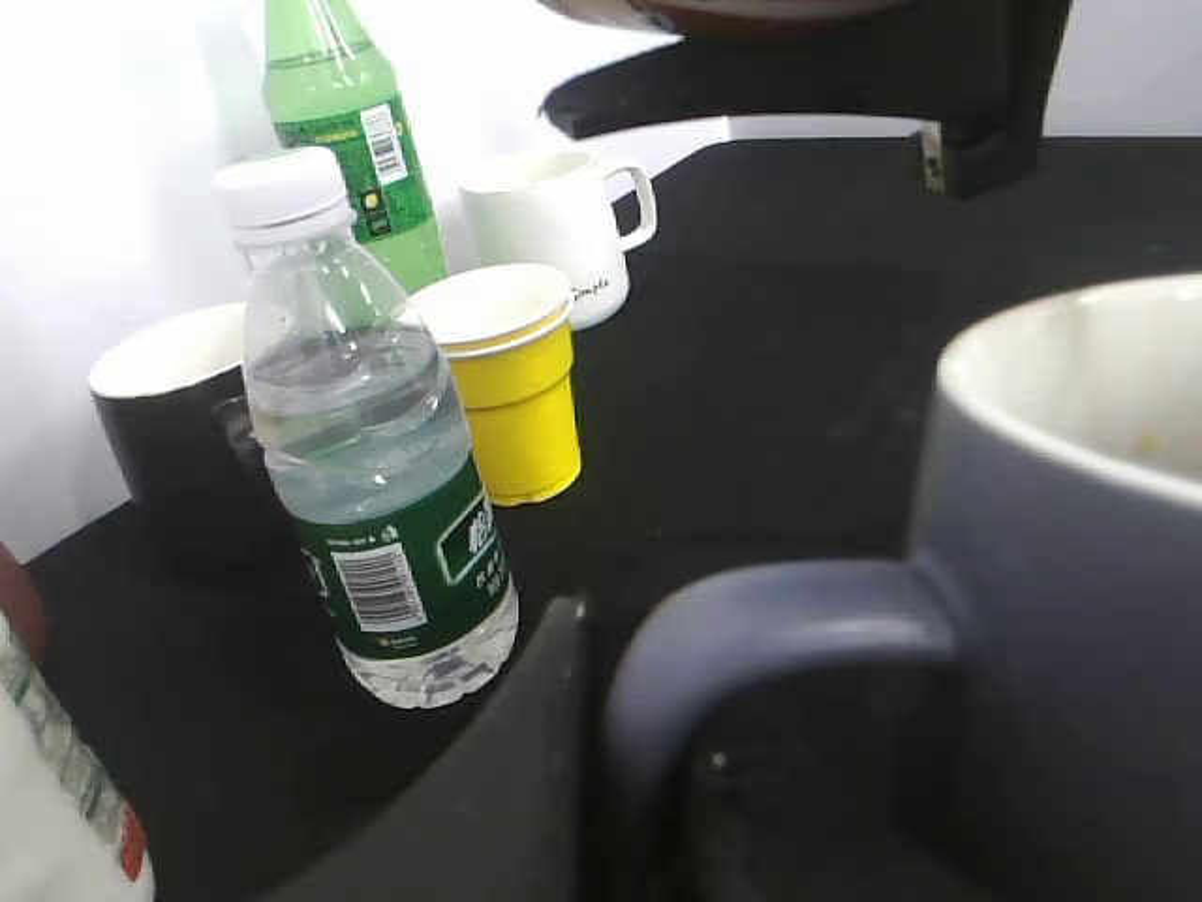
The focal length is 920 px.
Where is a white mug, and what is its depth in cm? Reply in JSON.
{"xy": [536, 207], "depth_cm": 51.8}
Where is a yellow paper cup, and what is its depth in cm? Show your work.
Pixel: (494, 318)
Edges: (483, 270), (566, 487)
Apparent span = √((566 − 483)² + (487 − 270)²) = 232 px
Real span ≈ 10.2 cm
Distance from the camera = focal length × real span ÷ apparent span = 920 × 10.2 ÷ 232 = 40.4 cm
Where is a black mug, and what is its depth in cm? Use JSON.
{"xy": [169, 393], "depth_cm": 34.2}
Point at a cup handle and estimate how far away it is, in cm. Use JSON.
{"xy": [648, 215], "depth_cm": 58.5}
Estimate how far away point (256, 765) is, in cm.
28.4
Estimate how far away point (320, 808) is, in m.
0.264
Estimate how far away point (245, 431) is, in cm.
33.7
